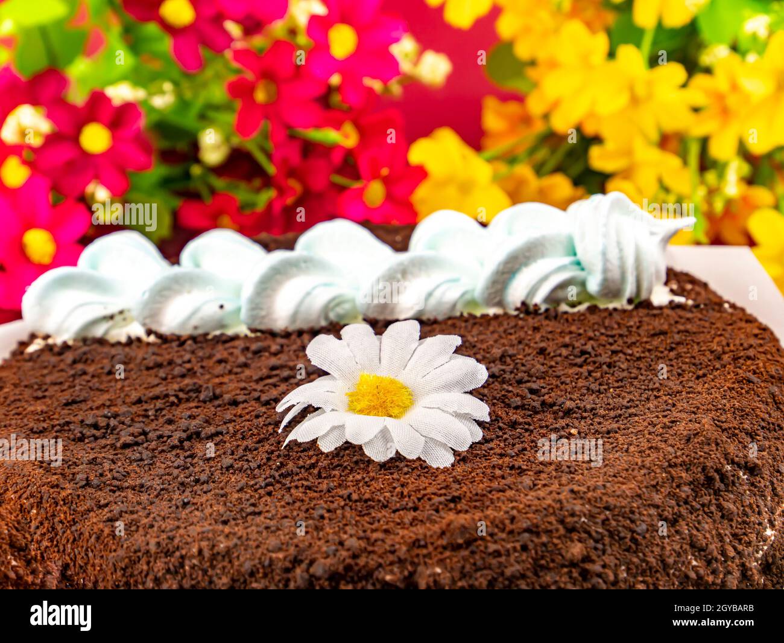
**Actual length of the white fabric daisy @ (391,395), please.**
1.5 inches

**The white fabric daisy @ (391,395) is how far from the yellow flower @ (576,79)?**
5.0 inches

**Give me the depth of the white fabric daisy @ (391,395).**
10.9 inches

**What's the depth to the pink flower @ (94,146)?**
14.2 inches

